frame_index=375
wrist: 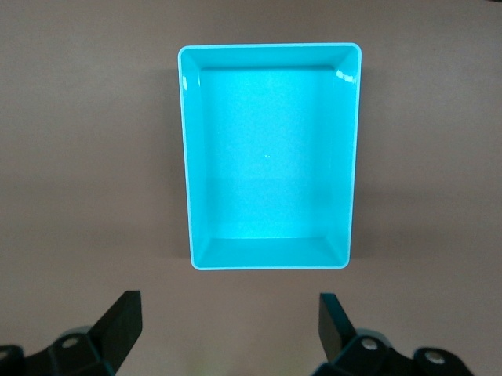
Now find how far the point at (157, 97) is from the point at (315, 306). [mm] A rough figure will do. The segment joining the point at (315, 306) and the point at (157, 97) has a length of 432 mm.
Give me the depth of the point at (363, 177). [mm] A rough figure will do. The z-distance from the camera to the point at (363, 177) is 482 mm.
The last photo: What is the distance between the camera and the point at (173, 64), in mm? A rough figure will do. The point at (173, 64) has a depth from the camera of 441 mm.
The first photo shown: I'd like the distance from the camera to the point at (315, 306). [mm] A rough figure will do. The camera sees the point at (315, 306) at a depth of 529 mm.
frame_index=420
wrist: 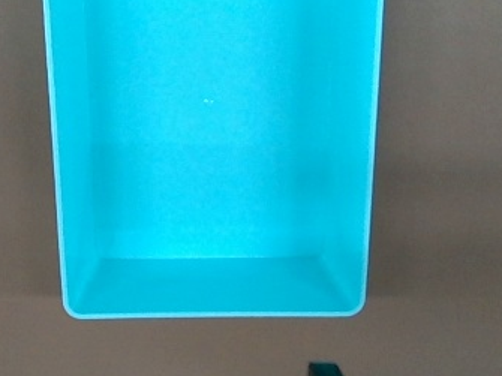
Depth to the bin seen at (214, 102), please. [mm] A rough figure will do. The estimated depth of the bin seen at (214, 102) from the camera is 477 mm.
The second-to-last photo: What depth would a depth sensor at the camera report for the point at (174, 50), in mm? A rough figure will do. From the lens, the point at (174, 50) is about 436 mm away.
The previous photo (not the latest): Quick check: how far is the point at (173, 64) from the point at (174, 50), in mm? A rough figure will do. The distance of the point at (173, 64) from the point at (174, 50) is about 21 mm.
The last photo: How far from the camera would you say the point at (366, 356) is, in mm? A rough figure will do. From where the picture was taken, the point at (366, 356) is about 548 mm away.
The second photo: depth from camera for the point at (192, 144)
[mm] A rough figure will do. The camera sees the point at (192, 144) at a depth of 484 mm.
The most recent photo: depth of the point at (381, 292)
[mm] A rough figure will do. Measured from the camera, the point at (381, 292) is 534 mm away.
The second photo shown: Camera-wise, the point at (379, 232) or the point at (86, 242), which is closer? Comparing how far the point at (379, 232) and the point at (86, 242) are from the camera, the nearer is the point at (86, 242).
